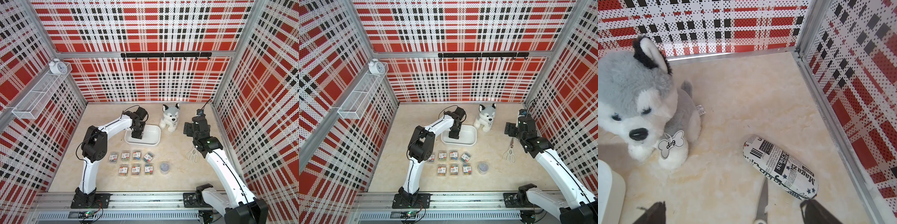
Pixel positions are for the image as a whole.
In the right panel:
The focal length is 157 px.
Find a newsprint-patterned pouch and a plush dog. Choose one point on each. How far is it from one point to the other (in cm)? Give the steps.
Newsprint-patterned pouch: at (779, 166), depth ≈ 30.6 cm
Plush dog: at (633, 100), depth ≈ 18.5 cm
Gap in the image plane ≈ 23.1 cm
Depth gap = 30.6 − 18.5 = 12.1 cm
Total distance = √(gap in the image plane² + depth gap²) = √(23.1² + 12.1²) = 26.1 cm
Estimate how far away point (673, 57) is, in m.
0.53
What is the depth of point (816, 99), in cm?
46.0
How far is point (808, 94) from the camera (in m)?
0.44
